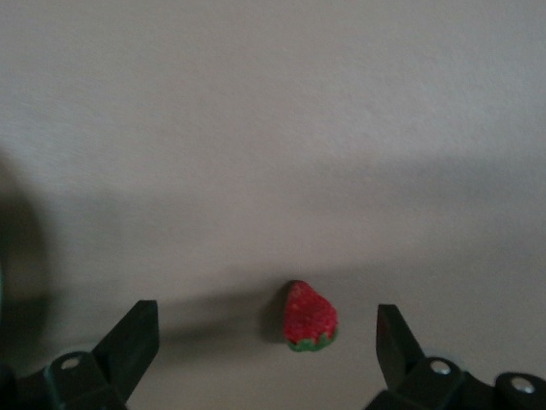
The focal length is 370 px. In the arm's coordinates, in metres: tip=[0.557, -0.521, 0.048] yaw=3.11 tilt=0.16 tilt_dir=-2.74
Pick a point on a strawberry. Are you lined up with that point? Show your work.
Strawberry: at (310, 319)
Spot straight below the gripper: (260, 290)
Error right in the image ≈ 0.024 m
Error up in the image ≈ -0.008 m
Image right, in the arm's axes = (cos(yaw), sin(yaw)) = (cos(3.11), sin(3.11)) = (-1.000, 0.032)
Image up, in the arm's axes = (-sin(yaw), cos(yaw)) = (-0.032, -1.000)
Move = error right × image right + error up × image up = 0.024 × (-1.000, 0.032) + (-0.008) × (-0.032, -1.000) = (-0.024, 0.009) m
Target = tip + move = (0.557, -0.521) + (-0.024, 0.009) = (0.533, -0.512) m
Distance to move = √((-0.024)² + 0.009²) = 0.026 m
Lined up (within 0.02 m)? 0.026 ≥ 0.02, so no
